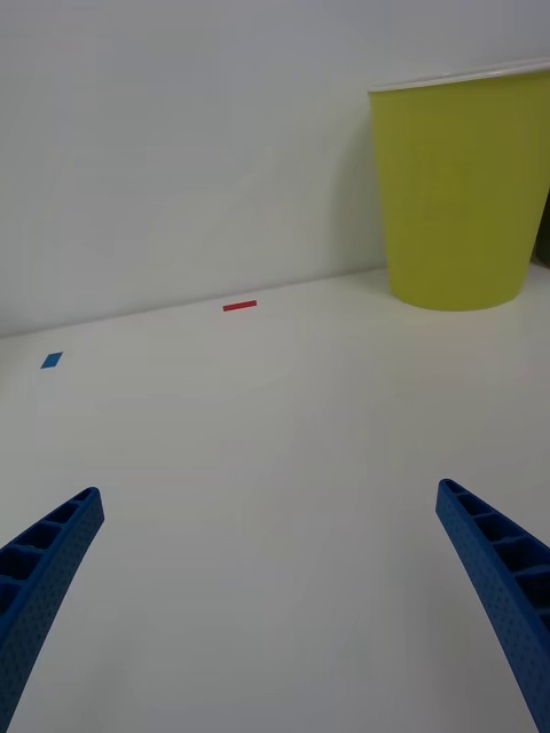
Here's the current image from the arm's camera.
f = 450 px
Which is closer to where the photo was taken from, the point at [374, 296] or the point at [384, 538]?
The point at [384, 538]

What's nearer the camera in this picture, the point at [237, 202] or the point at [423, 552]?
The point at [423, 552]

Tell me how far into the scene the point at [217, 570] sits, measured from the camera.
0.277 m

does the point at [504, 391] sit closer to the lens than the point at [401, 621] does
Answer yes or no.
No

how far apart the point at [237, 202] and the point at [401, 621]
0.497 m

Work out how far the point at [374, 296] is from the point at [384, 538].
0.359 m

